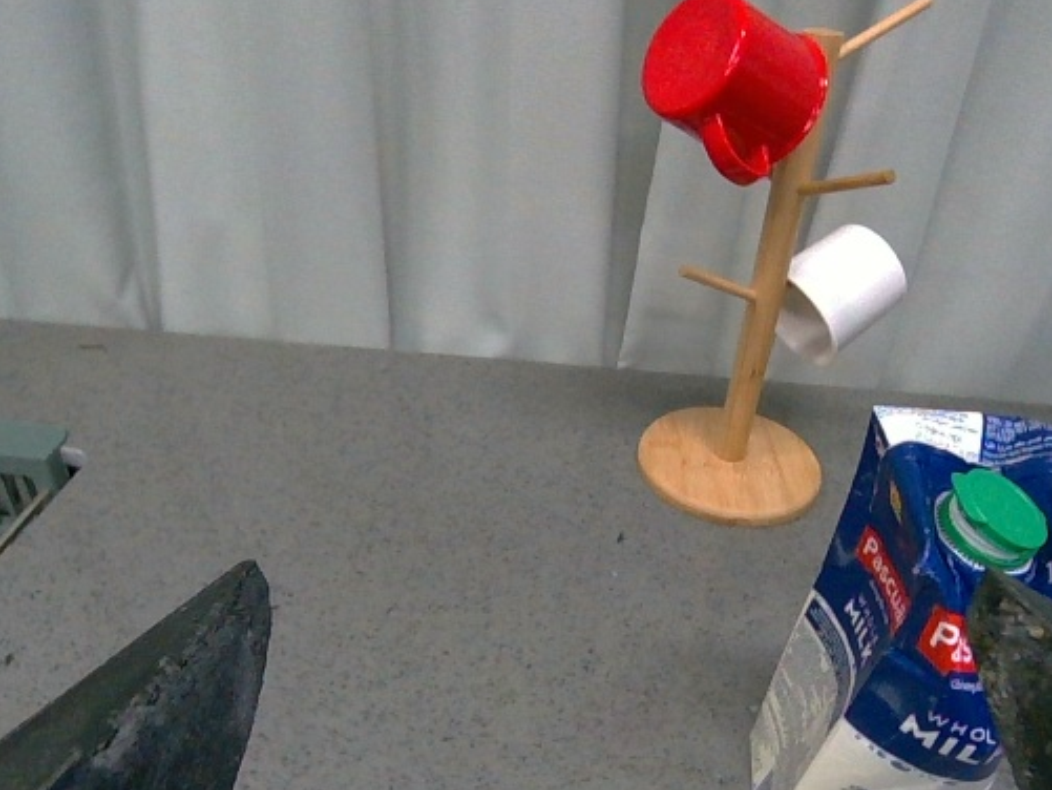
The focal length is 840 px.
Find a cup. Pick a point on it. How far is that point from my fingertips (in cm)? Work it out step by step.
Where the fingertips would meet: pixel (618, 593), depth: about 10.2 cm
Cup: pixel (738, 80), depth: about 39.7 cm
Forward = object depth - fingertip depth = 39.7 - 10.2 = 29.5 cm
Right of the fingertips: about 8.7 cm
Down from the fingertips: about -19.0 cm
Total distance = sqrt(forward^2 + right^2 + down^2) = sqrt(29.5^2 + 8.7^2 + (-19.0)^2) = 36.2 cm
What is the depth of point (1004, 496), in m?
0.263
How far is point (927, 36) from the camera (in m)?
0.557
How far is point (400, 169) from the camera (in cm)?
65.2
